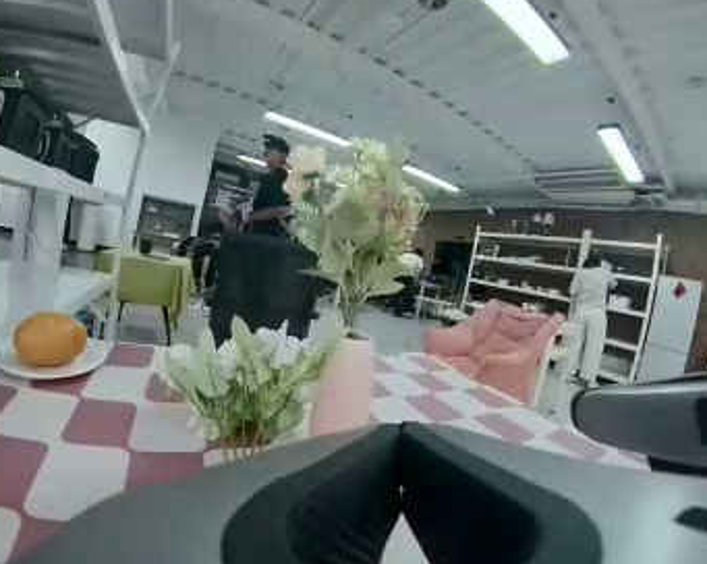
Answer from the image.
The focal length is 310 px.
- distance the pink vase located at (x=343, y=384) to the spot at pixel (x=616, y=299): 4.44 m.
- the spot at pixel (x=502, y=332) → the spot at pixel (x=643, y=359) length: 2.58 m.
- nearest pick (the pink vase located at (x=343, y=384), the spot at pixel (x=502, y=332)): The pink vase located at (x=343, y=384).
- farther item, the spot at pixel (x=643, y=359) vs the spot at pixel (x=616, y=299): The spot at pixel (x=616, y=299).
